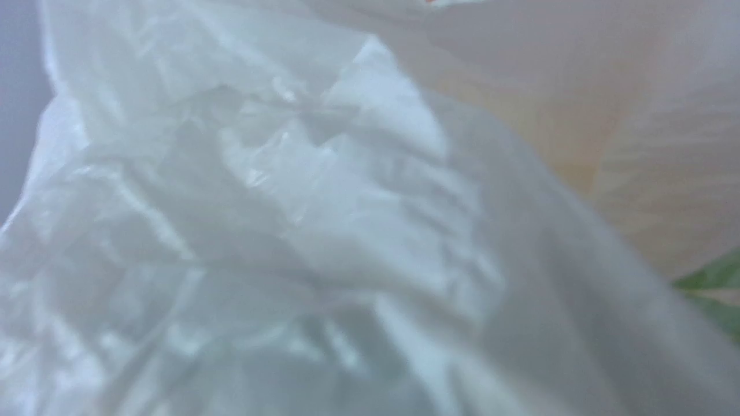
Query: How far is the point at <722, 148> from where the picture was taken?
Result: 188 millimetres.
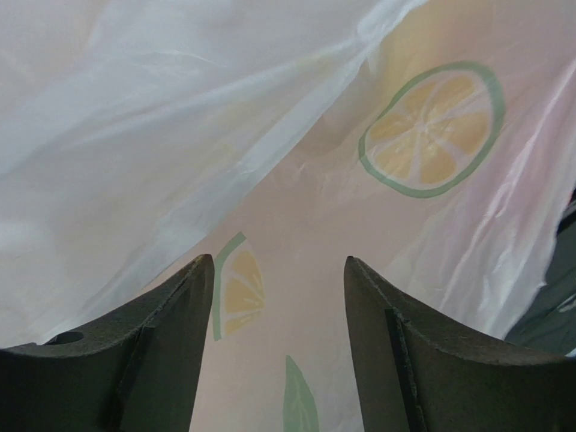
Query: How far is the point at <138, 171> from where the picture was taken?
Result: 237 millimetres.
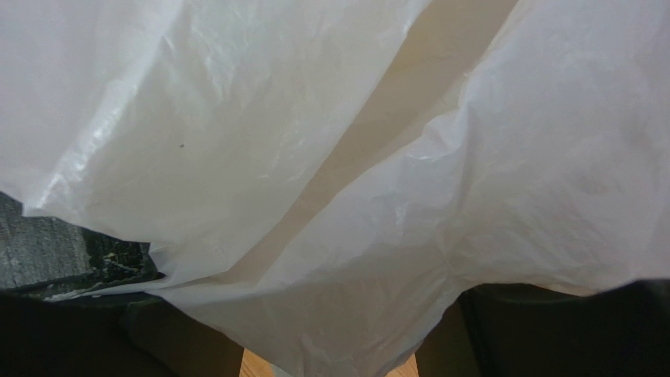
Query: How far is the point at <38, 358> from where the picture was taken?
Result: 40 millimetres.
